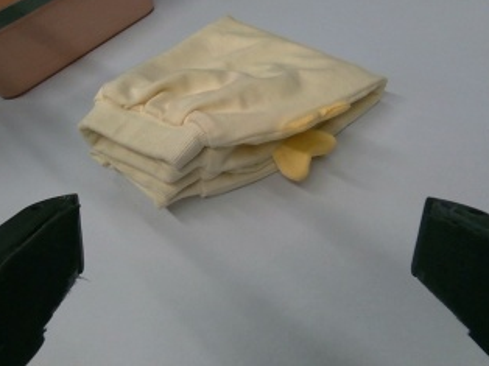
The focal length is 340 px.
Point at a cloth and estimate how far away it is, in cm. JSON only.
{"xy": [198, 122], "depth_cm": 20.1}
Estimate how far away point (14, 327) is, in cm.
6.2
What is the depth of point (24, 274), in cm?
6.4
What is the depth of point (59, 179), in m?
0.300
